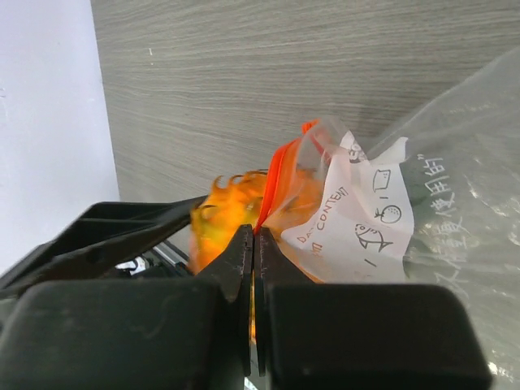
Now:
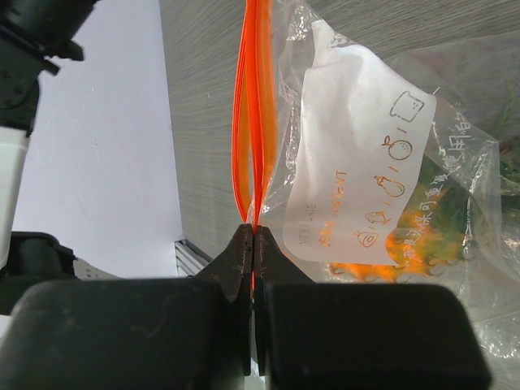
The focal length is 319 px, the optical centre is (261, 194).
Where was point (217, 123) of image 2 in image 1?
[162, 87]
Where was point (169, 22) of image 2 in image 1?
out of view
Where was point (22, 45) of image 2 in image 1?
moved
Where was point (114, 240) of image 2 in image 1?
[38, 210]
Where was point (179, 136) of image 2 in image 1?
[113, 92]
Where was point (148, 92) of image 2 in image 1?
[69, 33]
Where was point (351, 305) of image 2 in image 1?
on the gripper
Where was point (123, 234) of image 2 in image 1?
[49, 202]
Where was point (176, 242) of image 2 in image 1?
hidden
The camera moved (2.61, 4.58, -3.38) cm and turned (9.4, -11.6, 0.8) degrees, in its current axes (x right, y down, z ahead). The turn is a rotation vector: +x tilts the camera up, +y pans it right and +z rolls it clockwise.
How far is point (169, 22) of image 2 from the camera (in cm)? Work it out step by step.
Match in image 1: out of view, so can't triangulate
Depth by eye ~ 69.5 cm
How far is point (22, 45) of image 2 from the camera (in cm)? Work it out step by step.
Match in image 1: it moved, so can't triangulate
Depth by eye ~ 24.3 cm
